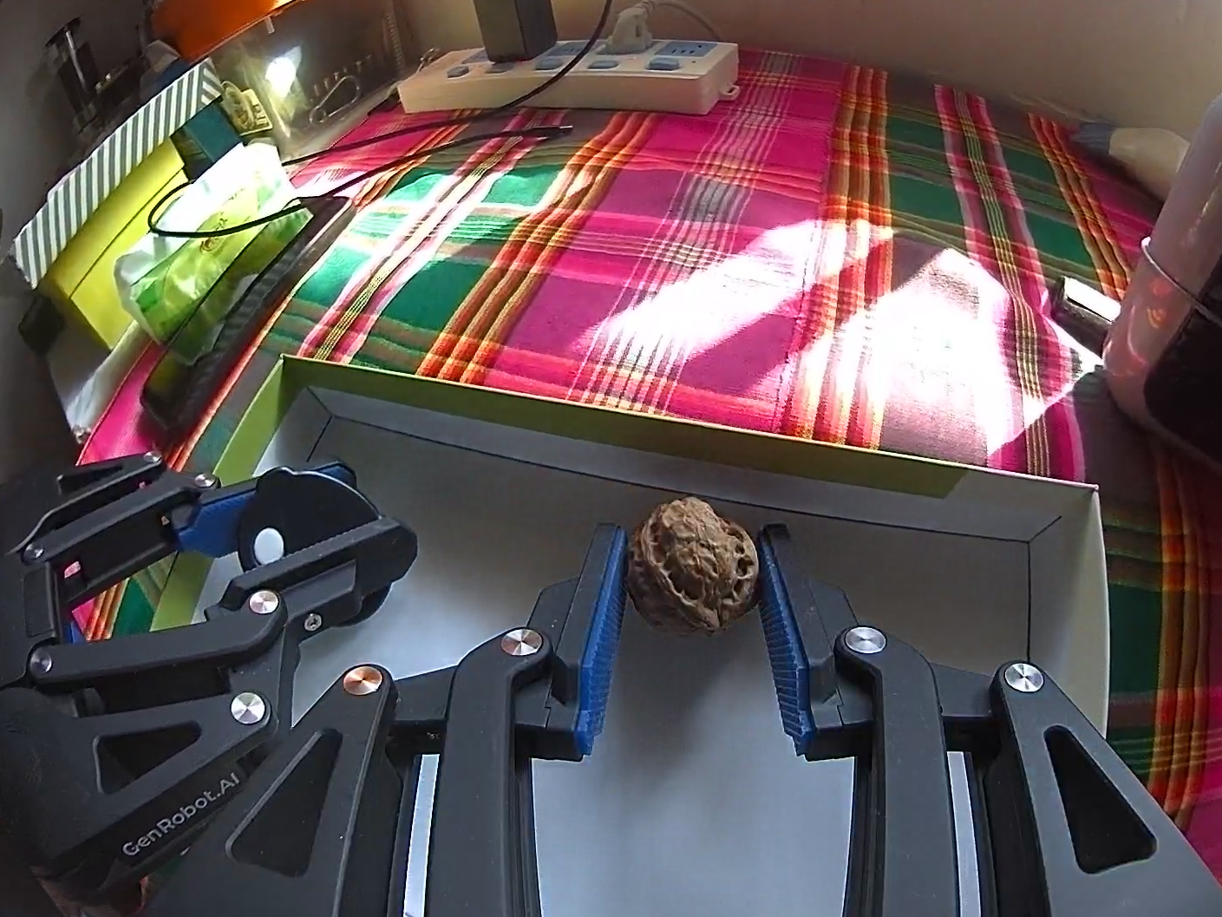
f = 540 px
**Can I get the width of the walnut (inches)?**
Approximately 1.1 inches.

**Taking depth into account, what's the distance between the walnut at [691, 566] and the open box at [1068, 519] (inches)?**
Approximately 3.7 inches.

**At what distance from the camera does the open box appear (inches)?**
Approximately 4.2 inches.

